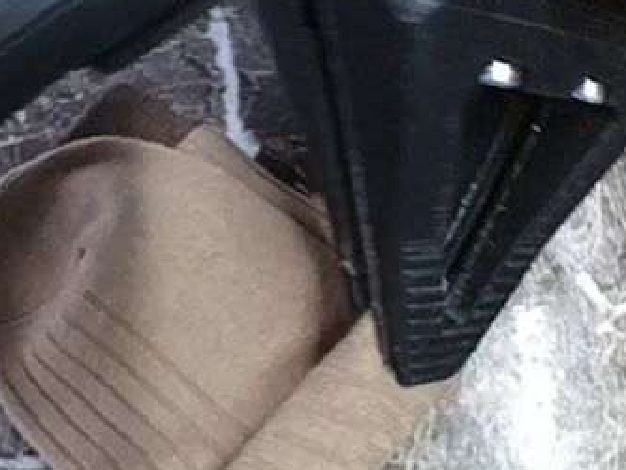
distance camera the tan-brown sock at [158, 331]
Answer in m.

~0.137 m

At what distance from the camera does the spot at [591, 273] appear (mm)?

~150 mm

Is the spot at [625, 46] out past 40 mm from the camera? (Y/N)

Y

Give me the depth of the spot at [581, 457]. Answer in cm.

~13.6 cm

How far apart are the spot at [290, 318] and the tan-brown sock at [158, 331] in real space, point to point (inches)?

~1.1 in

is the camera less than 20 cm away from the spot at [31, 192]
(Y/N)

Y

